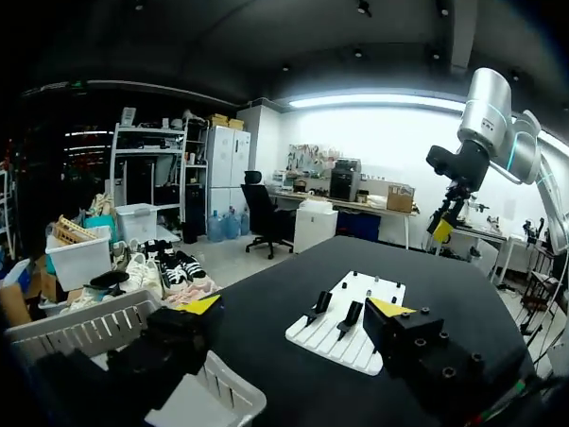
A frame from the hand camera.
Seen from the camera, of the black desk seen at (x=283, y=283) and the white board seen at (x=331, y=346) the further one is the black desk.
The distance between the lens and the spot at (x=350, y=207) is 2.73 m.
The spot at (x=226, y=79) has a depth from the camera of 3.08 m.
distance from the black desk seen at (x=283, y=283) to the white board seen at (x=331, y=346) is roughly 0.22 m
The estimated depth of the spot at (x=213, y=162) from the camera is 3.15 m.
From the lens, the spot at (x=252, y=281) is about 0.44 m away.
